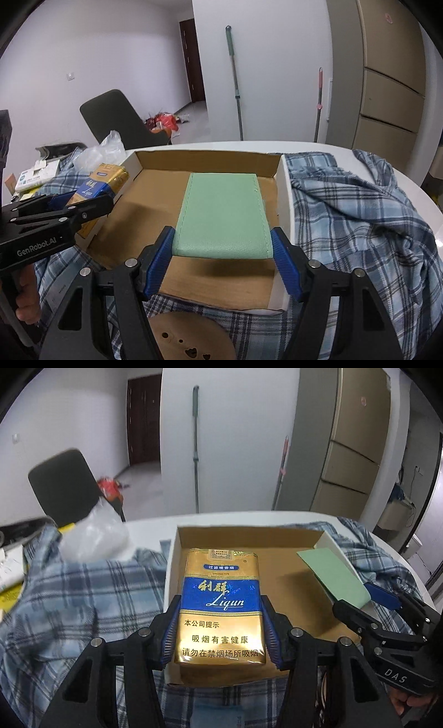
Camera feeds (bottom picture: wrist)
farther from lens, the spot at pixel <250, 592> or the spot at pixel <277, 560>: the spot at pixel <277, 560>
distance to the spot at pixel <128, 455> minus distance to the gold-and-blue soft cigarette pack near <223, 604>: 2911 mm
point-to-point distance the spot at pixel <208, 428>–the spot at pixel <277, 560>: 1101 mm
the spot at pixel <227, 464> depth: 1144 mm
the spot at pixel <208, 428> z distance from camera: 955 mm
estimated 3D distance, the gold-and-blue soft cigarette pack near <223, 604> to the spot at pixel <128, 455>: 4134 mm
